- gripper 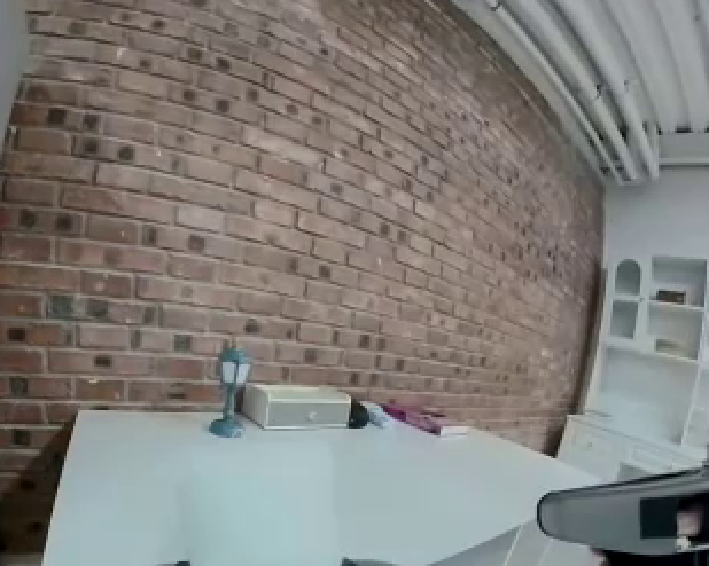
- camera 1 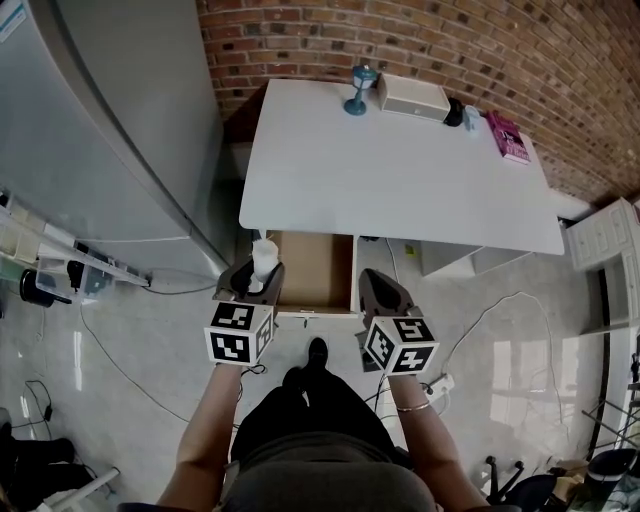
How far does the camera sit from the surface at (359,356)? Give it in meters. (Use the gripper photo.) 1.1 meters.
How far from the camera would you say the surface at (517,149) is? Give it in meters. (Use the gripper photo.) 1.8 meters.
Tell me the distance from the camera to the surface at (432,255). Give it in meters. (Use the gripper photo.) 1.3 meters.
